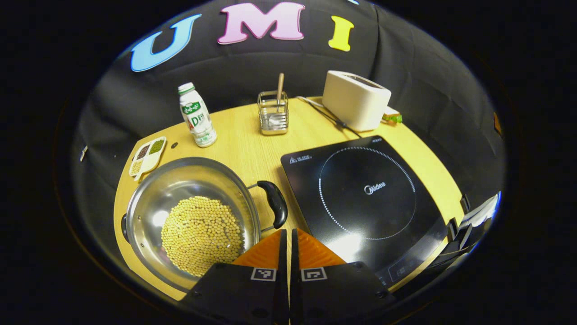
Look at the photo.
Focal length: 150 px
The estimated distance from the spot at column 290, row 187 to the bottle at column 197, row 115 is 28.4 centimeters.
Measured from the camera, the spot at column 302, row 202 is 20.1 centimeters away.
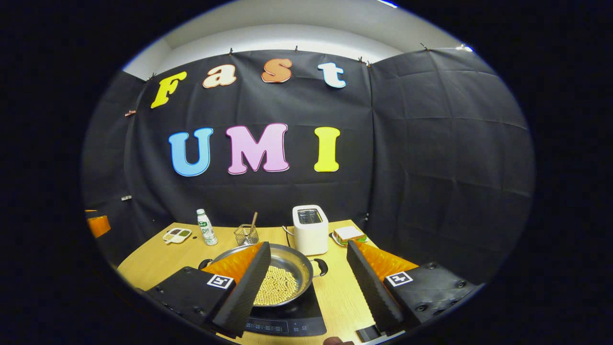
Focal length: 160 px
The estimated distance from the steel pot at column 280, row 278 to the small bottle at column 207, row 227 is 43.3 centimeters.
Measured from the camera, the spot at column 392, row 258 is 8.9 centimeters away.
